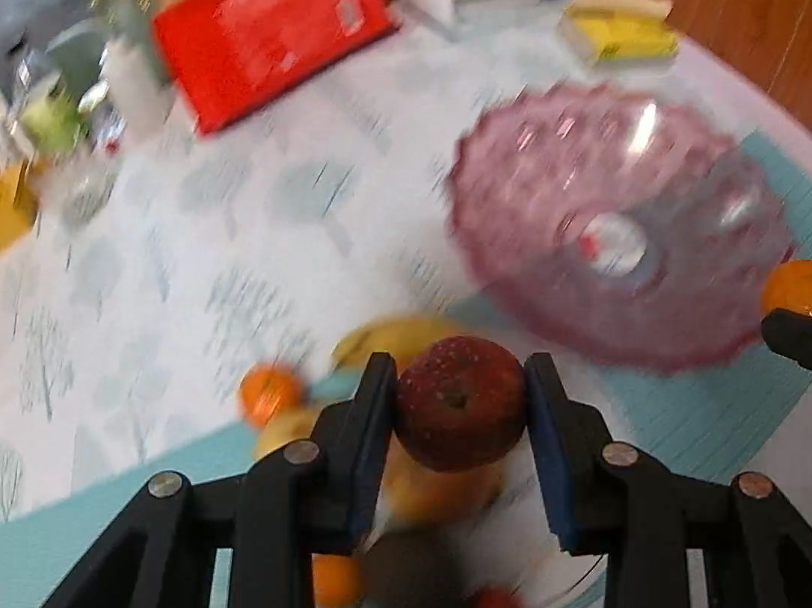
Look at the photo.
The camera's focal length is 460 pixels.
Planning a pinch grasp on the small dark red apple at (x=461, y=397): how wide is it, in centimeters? ~3.0 cm
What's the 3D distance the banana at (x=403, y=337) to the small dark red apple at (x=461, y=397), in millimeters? ~201 mm
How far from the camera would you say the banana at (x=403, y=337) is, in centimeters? ~29.6 cm
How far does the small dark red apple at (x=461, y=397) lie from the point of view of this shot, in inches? ~3.9 in
